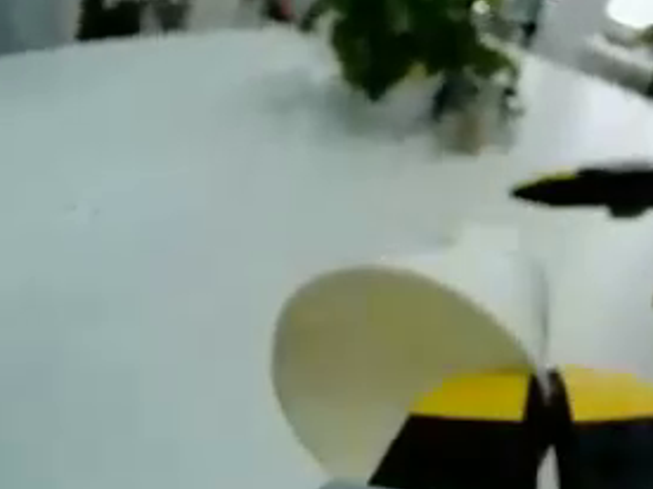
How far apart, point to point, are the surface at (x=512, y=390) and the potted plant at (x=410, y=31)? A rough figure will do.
My estimate is 72cm.
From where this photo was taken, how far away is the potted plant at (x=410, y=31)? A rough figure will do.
Looks like 72cm.
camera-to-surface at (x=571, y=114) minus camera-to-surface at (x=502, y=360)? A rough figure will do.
Around 108cm deeper.
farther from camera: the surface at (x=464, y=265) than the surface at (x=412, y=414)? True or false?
True
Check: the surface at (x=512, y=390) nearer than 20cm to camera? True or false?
True
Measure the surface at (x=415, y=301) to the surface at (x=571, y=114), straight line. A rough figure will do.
approx 129cm
